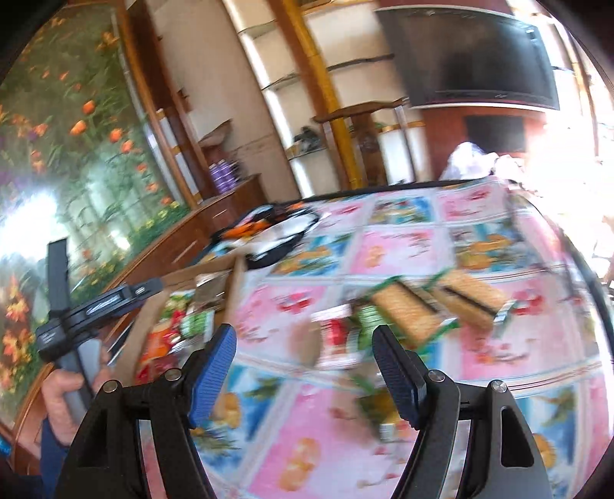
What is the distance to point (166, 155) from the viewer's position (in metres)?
1.189

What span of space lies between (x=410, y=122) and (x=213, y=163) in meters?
1.379

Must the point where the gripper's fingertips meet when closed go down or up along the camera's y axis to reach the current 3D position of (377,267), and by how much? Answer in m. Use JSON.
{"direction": "up", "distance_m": 0.033}

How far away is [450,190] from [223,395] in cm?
57.1

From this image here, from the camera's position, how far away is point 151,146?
111.6 centimetres

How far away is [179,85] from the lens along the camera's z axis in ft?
4.528

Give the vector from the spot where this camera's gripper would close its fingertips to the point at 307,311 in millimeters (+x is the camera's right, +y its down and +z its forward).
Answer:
(5, 23, 172)

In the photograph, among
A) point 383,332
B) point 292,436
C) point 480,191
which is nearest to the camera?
point 383,332

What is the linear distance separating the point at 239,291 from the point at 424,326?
278 millimetres

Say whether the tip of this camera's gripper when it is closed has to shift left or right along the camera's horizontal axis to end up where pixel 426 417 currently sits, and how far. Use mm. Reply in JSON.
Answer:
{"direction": "right", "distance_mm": 38}

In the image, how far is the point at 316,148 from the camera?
54.04 inches

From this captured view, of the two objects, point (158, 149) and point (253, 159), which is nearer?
point (158, 149)

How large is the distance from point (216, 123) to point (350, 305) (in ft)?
6.284

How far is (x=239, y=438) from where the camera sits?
17.9 centimetres

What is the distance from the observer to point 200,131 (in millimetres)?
1618

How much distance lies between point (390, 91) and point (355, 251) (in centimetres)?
135.0

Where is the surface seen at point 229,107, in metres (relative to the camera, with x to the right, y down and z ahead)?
(-0.568, -1.223, 1.463)

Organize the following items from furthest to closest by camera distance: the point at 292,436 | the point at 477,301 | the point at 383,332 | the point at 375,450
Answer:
the point at 477,301 → the point at 292,436 → the point at 375,450 → the point at 383,332

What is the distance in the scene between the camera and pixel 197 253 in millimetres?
1381

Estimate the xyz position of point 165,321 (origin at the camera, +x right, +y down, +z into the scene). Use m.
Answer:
(-0.233, 0.094, 0.342)

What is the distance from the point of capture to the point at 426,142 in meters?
1.202

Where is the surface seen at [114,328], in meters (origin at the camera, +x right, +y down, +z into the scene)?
(-0.901, 0.303, 0.830)

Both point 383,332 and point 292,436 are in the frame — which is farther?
point 292,436

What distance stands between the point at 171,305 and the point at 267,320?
0.621 ft

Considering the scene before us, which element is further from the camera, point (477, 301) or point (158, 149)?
point (158, 149)

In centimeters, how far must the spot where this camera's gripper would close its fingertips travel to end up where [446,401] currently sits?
8.6

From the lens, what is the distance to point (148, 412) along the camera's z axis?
58mm
